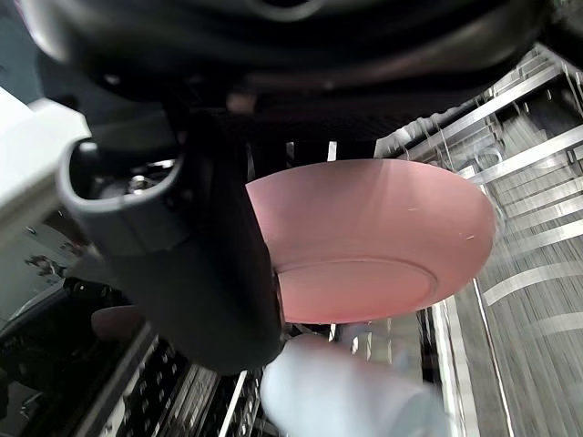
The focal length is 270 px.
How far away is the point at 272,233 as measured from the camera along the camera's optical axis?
3.85 inches

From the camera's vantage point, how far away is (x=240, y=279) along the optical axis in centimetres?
6.3

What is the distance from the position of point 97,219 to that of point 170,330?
0.04 m

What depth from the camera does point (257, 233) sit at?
70 millimetres

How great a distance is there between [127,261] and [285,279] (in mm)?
80

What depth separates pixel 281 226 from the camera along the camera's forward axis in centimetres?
9.7

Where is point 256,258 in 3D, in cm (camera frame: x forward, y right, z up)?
(6.8, -1.0, -0.9)

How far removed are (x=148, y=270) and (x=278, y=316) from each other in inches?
1.64

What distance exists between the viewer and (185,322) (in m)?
0.07

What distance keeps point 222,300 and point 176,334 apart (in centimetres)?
1.9

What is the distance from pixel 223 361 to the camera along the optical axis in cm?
7.8

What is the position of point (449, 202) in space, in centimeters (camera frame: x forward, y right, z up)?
(10.1, 5.7, 0.7)

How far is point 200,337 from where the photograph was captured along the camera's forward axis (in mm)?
72

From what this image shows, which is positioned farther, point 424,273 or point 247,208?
point 424,273

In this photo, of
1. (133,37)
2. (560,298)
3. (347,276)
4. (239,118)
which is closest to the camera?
(133,37)

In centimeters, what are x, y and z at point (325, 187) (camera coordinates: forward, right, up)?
(9.7, 1.1, 1.2)

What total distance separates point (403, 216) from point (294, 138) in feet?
0.16

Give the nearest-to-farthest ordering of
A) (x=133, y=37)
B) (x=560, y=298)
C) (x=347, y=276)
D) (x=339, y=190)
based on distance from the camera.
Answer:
(x=133, y=37), (x=339, y=190), (x=347, y=276), (x=560, y=298)

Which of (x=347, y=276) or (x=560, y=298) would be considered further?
(x=560, y=298)

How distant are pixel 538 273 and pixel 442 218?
2.235ft

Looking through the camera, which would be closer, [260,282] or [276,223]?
[260,282]

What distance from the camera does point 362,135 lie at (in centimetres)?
7.5

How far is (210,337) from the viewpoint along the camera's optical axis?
0.07 metres
